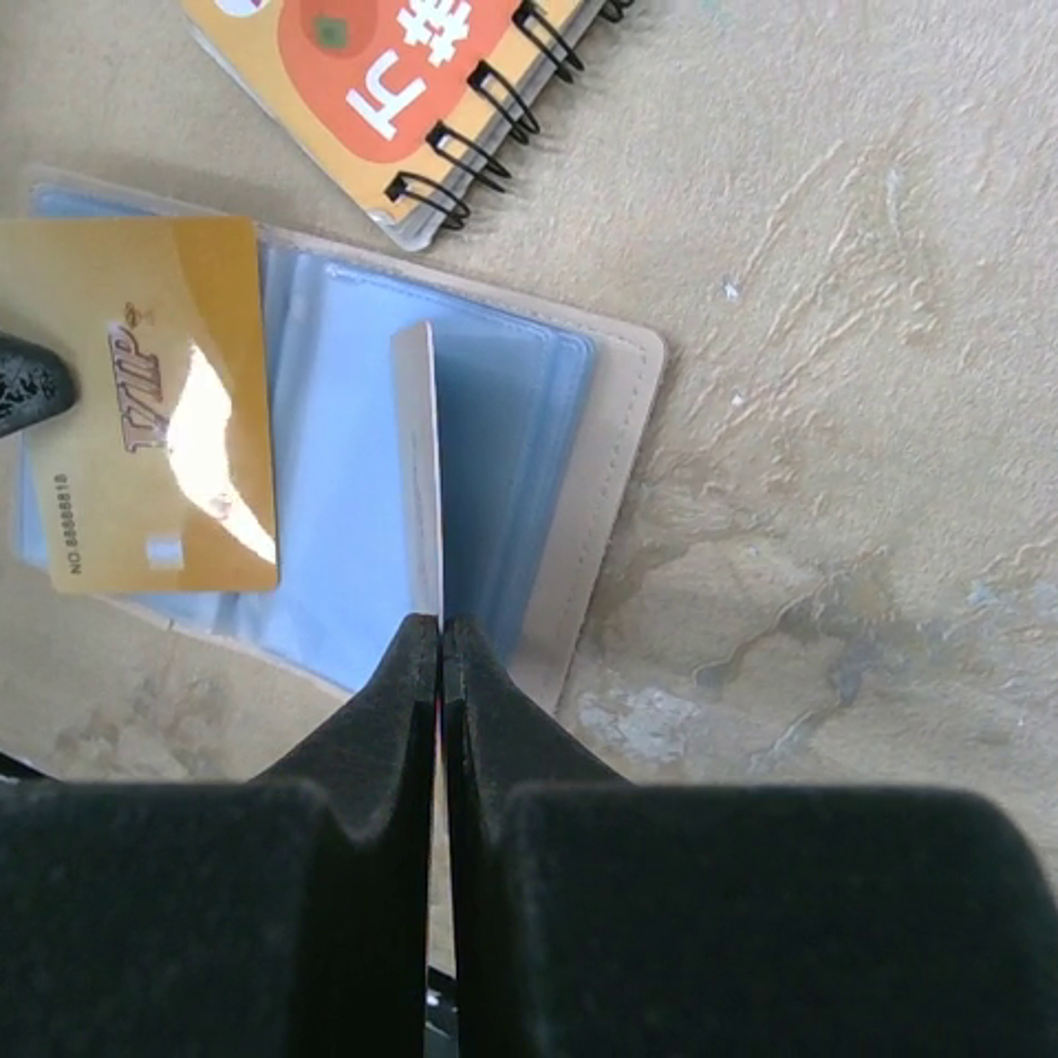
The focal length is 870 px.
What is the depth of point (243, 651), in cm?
22.4
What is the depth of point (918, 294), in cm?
14.6
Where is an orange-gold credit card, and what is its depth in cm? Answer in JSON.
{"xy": [153, 474], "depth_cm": 19.7}
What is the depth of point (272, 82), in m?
0.17
